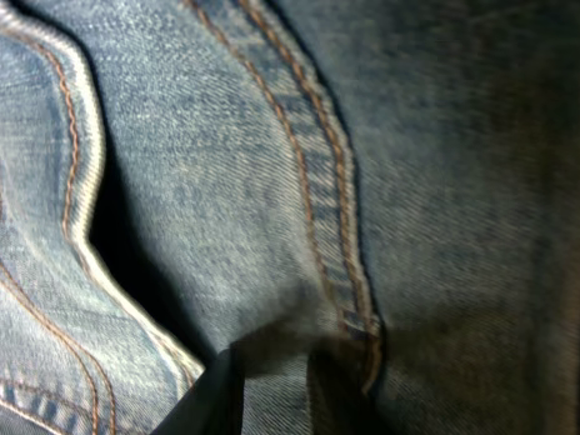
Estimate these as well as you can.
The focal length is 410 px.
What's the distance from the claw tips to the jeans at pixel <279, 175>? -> roughly 4.7 centimeters
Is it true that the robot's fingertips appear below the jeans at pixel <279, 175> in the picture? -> yes
